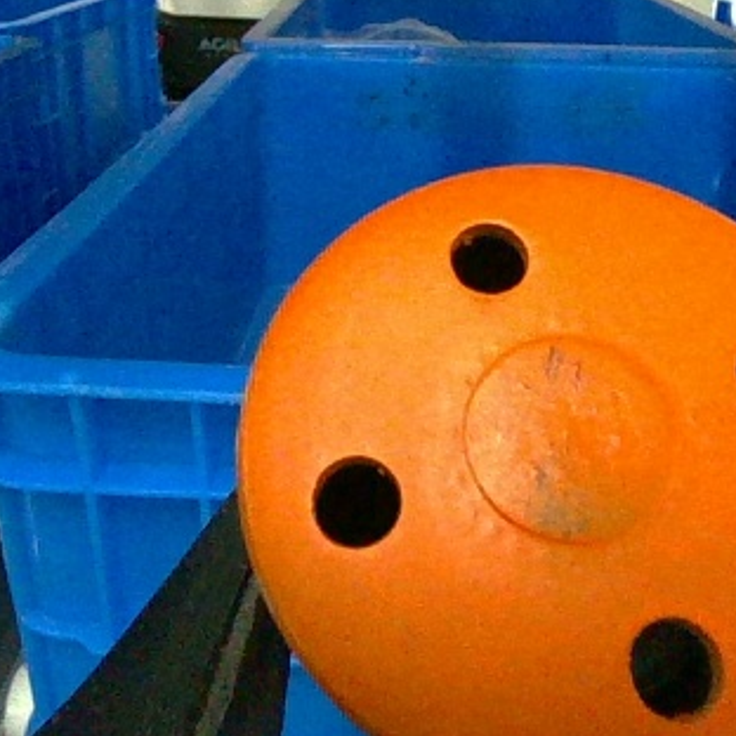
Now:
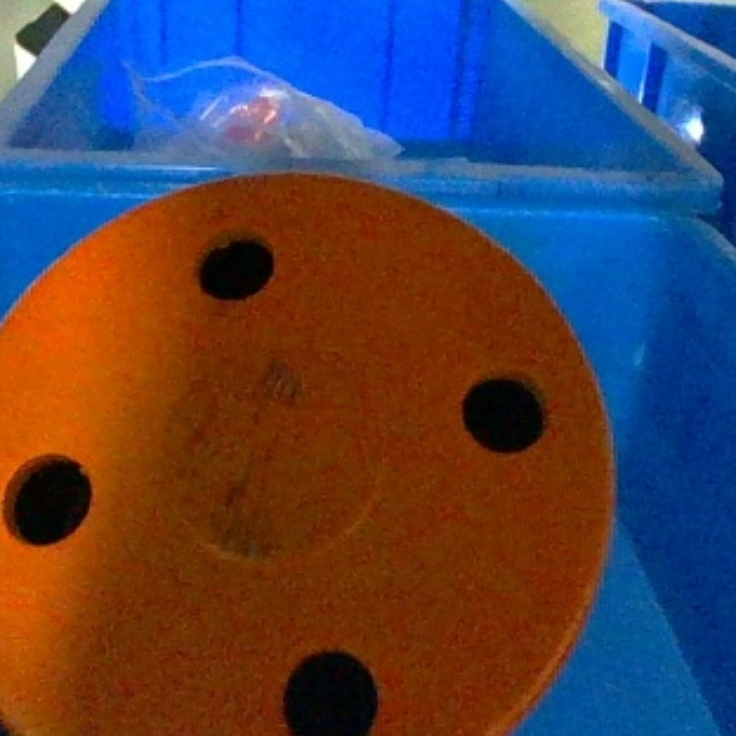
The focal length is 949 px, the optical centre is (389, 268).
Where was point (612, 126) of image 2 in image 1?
[702, 41]
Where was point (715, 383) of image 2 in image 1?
out of view
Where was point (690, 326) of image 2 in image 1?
out of view
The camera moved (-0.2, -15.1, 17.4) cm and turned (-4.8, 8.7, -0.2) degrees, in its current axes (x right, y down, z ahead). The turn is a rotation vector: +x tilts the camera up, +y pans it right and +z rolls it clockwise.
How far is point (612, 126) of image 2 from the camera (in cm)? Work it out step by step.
Same point in image 1: (702, 41)
Lens distortion: small
With the camera's turn undone = (702, 41) rotated by (4.8, -8.7, 0.2) degrees = (555, -34)
Parallax in y = -34 - 126 = -160 px
Pixels from centre = -34 - 268 = -302 px
Depth = (focal length * move down - pixels from centre * move ahead) / parallax = (949 * (-15.1) - (-302) * 17.4) / (-160) = (-14329.9 - (-5254.8)) / (-160) = -9075.1 / (-160) = 56.7 cm
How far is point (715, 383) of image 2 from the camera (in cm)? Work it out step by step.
Same point in image 1: out of view, so can't triangulate
Depth by eye: about 38.7 cm
